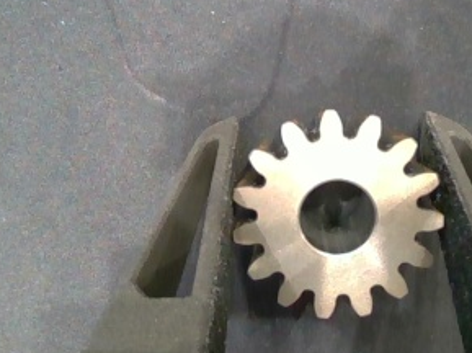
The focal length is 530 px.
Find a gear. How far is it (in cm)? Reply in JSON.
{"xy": [335, 226], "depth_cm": 11.9}
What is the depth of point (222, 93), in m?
0.12
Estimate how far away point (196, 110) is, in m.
0.12
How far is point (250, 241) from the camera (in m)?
0.10
